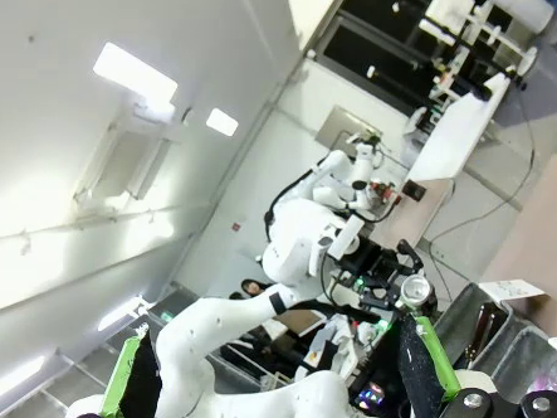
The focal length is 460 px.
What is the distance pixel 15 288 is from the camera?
99.49 inches

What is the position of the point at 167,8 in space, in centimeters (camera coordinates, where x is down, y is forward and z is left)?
(-122.8, 256.9, 66.0)

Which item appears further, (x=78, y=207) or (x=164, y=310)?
(x=164, y=310)

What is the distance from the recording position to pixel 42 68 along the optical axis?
1873mm

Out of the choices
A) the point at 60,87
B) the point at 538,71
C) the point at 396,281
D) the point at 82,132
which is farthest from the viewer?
the point at 538,71

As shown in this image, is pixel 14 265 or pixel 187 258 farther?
pixel 187 258

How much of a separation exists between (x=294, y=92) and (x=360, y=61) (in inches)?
38.46

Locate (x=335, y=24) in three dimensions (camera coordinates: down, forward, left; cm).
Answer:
(-248.4, 584.8, -77.4)

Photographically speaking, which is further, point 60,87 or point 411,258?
point 60,87

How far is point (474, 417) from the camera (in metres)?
0.091

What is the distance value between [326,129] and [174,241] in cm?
238.9

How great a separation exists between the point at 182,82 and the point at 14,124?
5.360 feet

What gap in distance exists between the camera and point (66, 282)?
10.427ft

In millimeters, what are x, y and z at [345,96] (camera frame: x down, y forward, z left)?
(-1471, 5861, -874)

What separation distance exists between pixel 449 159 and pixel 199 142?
8.921 feet

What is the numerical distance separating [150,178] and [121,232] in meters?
0.530

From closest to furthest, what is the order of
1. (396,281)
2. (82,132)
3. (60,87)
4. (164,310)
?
(396,281) → (60,87) → (82,132) → (164,310)

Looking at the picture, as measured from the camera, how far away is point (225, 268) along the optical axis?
599.4 centimetres

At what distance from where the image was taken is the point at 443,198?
1.957m

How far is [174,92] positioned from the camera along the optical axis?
10.737ft

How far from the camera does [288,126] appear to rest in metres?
5.908

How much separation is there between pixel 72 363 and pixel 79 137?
2247 mm

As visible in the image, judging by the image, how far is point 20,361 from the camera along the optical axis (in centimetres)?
300.1
